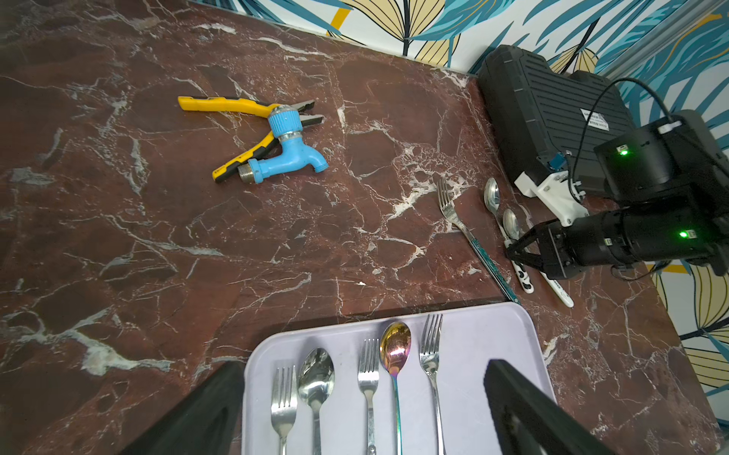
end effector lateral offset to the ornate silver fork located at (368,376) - 0.005m right.
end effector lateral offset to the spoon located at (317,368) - 0.045m left.
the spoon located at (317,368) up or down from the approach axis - Down.
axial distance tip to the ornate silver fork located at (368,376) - 0.120m.
